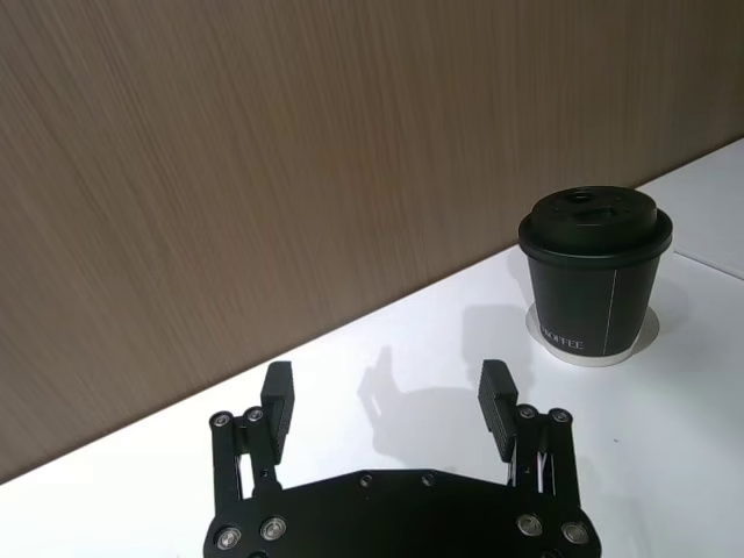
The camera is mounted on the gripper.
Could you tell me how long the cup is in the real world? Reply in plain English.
The longest side of the cup is approximately 4.6 inches.
